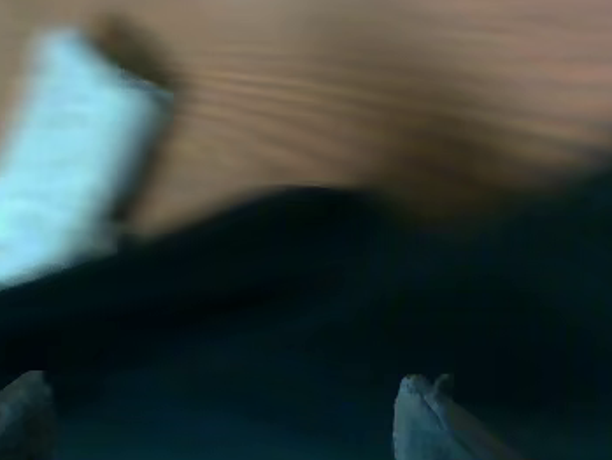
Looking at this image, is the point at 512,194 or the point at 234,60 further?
the point at 234,60

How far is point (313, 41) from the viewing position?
1.271ft

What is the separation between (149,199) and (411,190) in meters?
0.254

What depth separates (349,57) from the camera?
1.192 feet

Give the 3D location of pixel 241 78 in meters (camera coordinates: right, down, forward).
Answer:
(-0.050, -0.116, 0.431)

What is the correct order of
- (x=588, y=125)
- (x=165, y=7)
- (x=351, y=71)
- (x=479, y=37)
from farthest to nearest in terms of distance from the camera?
(x=165, y=7), (x=351, y=71), (x=479, y=37), (x=588, y=125)

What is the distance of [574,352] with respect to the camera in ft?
0.777

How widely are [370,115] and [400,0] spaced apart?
0.232 ft

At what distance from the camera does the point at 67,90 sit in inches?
19.45

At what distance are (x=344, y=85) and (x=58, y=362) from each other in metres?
0.239

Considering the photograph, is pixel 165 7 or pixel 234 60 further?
pixel 165 7

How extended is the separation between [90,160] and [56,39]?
0.590ft

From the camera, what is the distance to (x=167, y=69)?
0.506 metres

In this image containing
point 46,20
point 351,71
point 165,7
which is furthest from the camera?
point 46,20

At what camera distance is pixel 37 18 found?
0.776m

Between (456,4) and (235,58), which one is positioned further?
(235,58)

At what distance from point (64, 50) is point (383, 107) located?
1.147ft

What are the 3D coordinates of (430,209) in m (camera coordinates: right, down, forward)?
(0.063, -0.011, 0.307)

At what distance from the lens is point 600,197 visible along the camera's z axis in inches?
9.74

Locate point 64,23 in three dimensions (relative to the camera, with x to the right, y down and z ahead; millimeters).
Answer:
(-316, -271, 700)

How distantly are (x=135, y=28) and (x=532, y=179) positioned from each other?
1.436 ft

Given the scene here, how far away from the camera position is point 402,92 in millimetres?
332

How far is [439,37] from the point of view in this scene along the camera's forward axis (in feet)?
1.061
